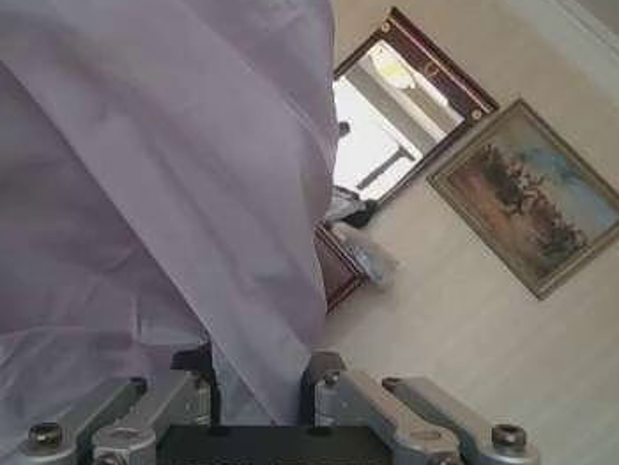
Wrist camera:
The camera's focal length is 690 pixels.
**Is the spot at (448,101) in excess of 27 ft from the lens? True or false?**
False

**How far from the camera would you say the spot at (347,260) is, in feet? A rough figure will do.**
10

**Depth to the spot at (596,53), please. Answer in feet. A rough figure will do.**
12

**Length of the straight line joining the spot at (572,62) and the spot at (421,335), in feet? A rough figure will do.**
5

